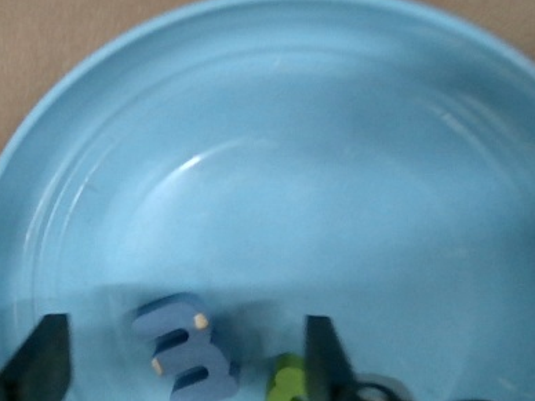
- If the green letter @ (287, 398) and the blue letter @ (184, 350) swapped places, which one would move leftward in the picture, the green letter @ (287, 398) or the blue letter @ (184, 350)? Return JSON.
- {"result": "the green letter"}
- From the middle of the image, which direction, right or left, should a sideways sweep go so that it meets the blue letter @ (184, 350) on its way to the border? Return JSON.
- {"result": "left"}
